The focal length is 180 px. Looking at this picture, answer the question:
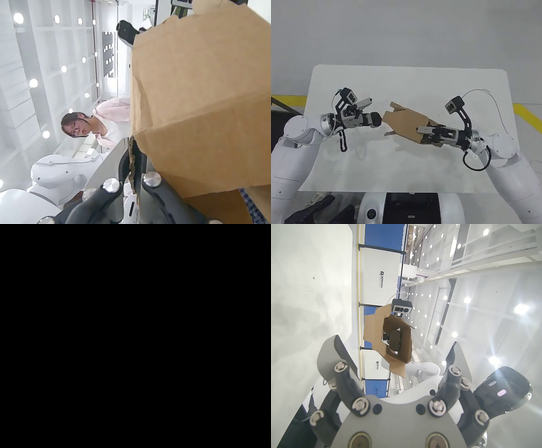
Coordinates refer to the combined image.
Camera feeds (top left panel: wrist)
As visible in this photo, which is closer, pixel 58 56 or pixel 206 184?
pixel 206 184

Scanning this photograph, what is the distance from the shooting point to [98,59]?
729.1cm

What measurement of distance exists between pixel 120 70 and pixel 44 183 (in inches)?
272.32

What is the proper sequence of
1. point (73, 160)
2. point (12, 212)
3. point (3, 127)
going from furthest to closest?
point (3, 127)
point (73, 160)
point (12, 212)

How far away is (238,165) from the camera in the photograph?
0.076 metres

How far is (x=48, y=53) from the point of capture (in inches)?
195.67

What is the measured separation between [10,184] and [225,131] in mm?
5035

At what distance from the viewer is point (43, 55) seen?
4.786m

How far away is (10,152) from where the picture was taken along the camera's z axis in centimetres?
394.6

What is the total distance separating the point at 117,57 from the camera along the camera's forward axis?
7089 millimetres

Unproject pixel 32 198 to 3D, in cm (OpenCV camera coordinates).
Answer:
(-21.6, 17.9, 33.8)

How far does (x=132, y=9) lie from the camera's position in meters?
6.539

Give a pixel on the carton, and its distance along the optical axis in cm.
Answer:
[231, 115], 7.1 cm

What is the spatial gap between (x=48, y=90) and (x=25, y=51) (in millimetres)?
1080

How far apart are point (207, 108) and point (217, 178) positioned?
0.113 feet

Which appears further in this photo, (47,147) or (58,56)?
(58,56)

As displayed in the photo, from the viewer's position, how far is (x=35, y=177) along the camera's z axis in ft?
1.418

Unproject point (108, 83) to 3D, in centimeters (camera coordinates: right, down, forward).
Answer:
(-111.9, -113.3, 725.8)
